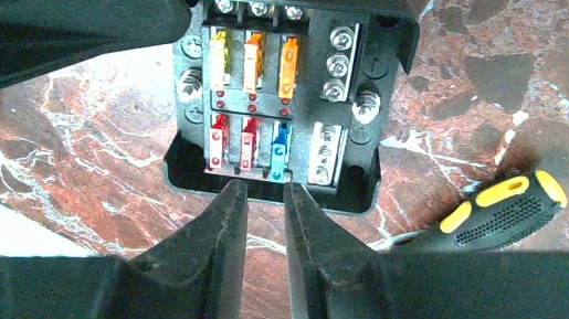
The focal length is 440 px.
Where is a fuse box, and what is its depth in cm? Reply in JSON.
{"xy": [285, 63], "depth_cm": 14.6}
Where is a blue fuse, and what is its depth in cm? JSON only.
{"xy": [278, 157], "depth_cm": 17.1}
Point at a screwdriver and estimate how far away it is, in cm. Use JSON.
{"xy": [499, 215], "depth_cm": 18.1}
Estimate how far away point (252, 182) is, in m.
0.185
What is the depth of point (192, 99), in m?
0.170
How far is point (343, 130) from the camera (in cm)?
16.8
